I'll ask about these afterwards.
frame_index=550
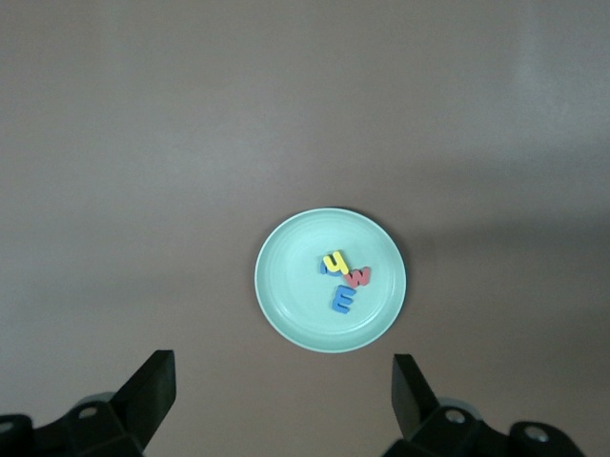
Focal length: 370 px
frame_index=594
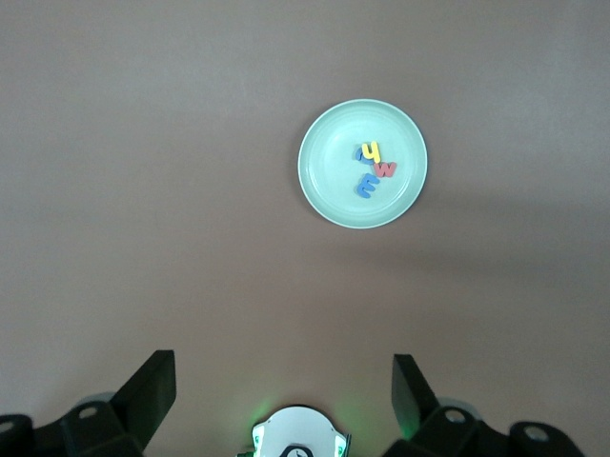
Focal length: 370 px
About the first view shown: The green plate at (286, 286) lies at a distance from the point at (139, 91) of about 331 mm.
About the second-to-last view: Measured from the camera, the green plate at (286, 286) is 517 mm away.
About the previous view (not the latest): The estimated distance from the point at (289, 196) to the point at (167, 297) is 238 mm.
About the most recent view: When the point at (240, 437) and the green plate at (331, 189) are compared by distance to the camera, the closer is the green plate at (331, 189).
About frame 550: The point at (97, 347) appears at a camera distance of 573 mm.
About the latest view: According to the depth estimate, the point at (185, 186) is 621 mm from the camera.
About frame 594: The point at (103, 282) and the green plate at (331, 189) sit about 451 mm from each other.
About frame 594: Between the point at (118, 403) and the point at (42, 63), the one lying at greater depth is the point at (42, 63).
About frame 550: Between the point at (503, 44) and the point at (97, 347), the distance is 706 mm.
